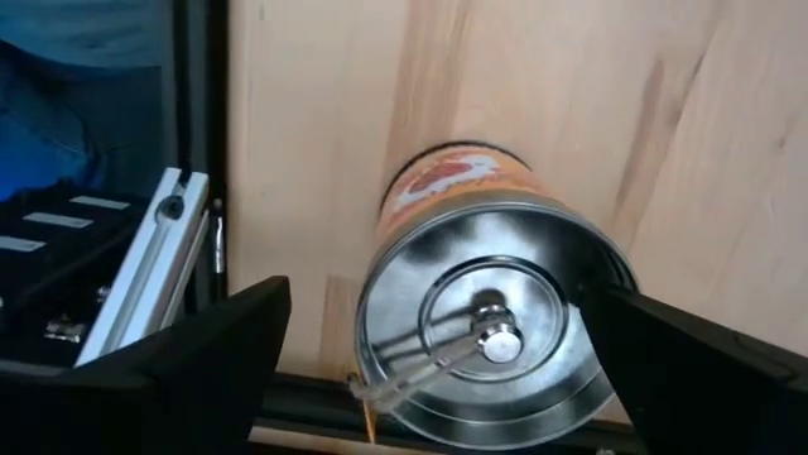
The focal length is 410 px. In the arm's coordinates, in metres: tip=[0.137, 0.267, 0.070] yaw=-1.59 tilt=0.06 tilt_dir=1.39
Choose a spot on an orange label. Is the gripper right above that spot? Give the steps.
Orange label: at (463, 169)
Going straight down, the gripper lands at: (441, 292)
Offset right in the picture ≈ 0.007 m
Offset up in the picture ≈ 0.026 m
Picture right, in the arm's axes = (cos(yaw), sin(yaw)) = (cos(-1.59), sin(-1.59)) = (-0.019, -1.000)
Picture up, in the arm's axes = (-sin(yaw), cos(yaw)) = (1.000, -0.019)
Move = offset right × picture right + offset up × picture up = 0.007 × (-0.019, -1.000) + 0.026 × (1.000, -0.019) = (0.026, -0.007) m
Target = tip + move = (0.137, 0.267) + (0.026, -0.007) = (0.163, 0.260) m
Distance to move = √(0.026² + (-0.007)²) = 0.027 m
Lined up (within 0.02 m)? 0.027 ≥ 0.02, so no
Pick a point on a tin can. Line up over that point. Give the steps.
Tin can: at (486, 248)
Going straight down, the gripper lands at: (441, 292)
Offset right in the picture ≈ 0.012 m
Offset up in the picture ≈ 0.012 m
Picture right, in the arm's axes = (cos(yaw), sin(yaw)) = (cos(-1.59), sin(-1.59)) = (-0.019, -1.000)
Picture up, in the arm's axes = (-sin(yaw), cos(yaw)) = (1.000, -0.019)
Move = offset right × picture right + offset up × picture up = 0.012 × (-0.019, -1.000) + 0.012 × (1.000, -0.019) = (0.012, -0.012) m
Target = tip + move = (0.137, 0.267) + (0.012, -0.012) = (0.149, 0.255) m
Distance to move = √(0.012² + (-0.012)²) = 0.017 m
Lined up to begin with (within 0.02 m)? 0.017 < 0.02, so yes
